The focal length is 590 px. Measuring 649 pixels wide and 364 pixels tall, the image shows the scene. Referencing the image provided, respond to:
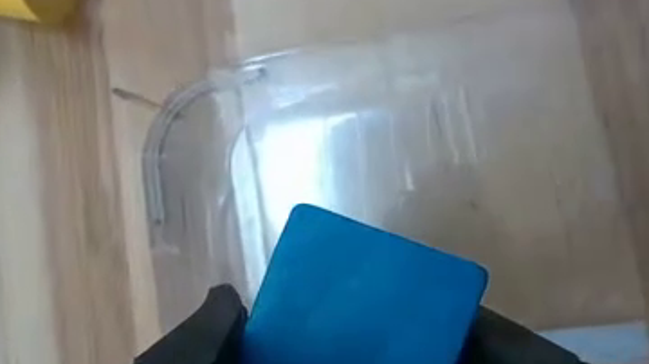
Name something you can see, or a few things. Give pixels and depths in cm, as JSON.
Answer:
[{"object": "blue block", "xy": [363, 328], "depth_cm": 8.2}]

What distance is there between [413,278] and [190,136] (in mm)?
109

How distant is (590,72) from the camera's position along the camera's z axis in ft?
0.505

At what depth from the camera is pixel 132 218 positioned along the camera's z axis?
0.176 metres

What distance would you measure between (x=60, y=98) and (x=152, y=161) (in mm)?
39

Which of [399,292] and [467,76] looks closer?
[399,292]

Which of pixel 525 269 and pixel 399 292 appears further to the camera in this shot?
pixel 525 269

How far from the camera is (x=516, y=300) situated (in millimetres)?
154

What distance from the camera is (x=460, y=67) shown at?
16.0cm

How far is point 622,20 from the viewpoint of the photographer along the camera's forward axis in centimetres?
15.3

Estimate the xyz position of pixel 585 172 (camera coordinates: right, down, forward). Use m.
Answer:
(0.065, -0.002, 0.153)

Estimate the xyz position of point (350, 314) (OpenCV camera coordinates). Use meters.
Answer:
(0.004, 0.019, 0.082)

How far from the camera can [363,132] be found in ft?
0.537

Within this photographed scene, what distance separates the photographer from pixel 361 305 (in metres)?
0.082

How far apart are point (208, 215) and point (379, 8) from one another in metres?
0.076

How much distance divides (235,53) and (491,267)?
9.4cm

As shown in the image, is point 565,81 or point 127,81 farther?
point 127,81

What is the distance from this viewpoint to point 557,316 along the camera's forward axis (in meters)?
0.152
